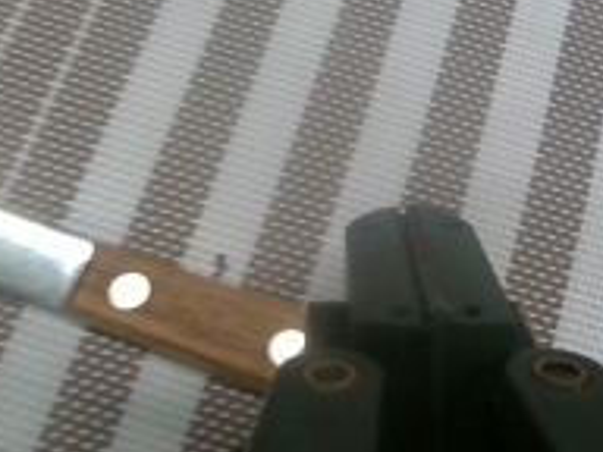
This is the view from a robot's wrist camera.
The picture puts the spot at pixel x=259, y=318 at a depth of 11 centimetres.
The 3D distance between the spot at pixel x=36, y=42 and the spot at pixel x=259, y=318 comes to 7 centimetres.
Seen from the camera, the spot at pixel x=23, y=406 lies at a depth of 12 centimetres.
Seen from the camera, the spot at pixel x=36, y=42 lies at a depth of 13 centimetres.
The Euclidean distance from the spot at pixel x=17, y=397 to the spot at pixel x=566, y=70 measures 12 centimetres.
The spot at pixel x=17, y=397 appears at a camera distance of 12 centimetres.
